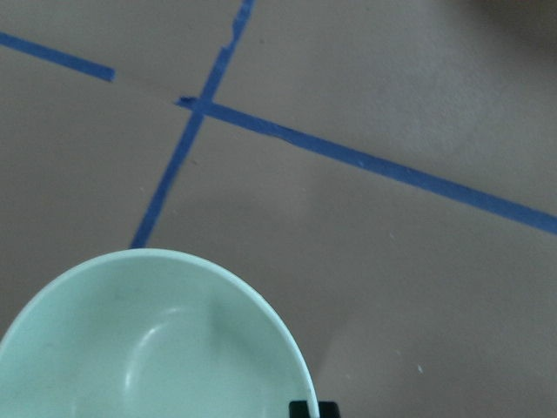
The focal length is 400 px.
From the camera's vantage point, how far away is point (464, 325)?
0.220m

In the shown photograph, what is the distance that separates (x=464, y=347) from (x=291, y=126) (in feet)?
0.534

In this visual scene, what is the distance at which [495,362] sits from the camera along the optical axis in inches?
8.41

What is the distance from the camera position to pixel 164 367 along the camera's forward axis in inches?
7.98

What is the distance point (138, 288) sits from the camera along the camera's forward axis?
7.38 inches

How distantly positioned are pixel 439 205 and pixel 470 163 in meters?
0.032

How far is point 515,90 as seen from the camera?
0.243 meters

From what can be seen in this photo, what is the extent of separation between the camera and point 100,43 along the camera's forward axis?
293 mm

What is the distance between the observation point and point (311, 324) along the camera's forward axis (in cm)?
23.1

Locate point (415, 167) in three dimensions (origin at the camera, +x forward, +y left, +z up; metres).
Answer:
(0.242, -0.082, 0.024)

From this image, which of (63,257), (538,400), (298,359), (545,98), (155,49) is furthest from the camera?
(155,49)

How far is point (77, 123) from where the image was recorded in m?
0.281

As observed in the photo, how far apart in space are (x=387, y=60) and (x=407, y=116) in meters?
0.041

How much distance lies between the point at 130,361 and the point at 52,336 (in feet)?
0.131

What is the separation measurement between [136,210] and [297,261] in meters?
0.110

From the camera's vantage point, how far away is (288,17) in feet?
0.904

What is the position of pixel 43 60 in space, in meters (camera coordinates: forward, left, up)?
(0.296, 0.174, 0.109)

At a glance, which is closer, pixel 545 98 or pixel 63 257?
pixel 545 98

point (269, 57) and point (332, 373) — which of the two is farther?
point (269, 57)

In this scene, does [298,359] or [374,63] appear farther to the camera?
[374,63]

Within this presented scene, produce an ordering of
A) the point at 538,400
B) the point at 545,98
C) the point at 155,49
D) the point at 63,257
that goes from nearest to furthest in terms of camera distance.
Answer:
the point at 538,400 → the point at 545,98 → the point at 63,257 → the point at 155,49

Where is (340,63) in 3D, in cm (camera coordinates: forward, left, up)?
(26.3, -4.0, 9.4)
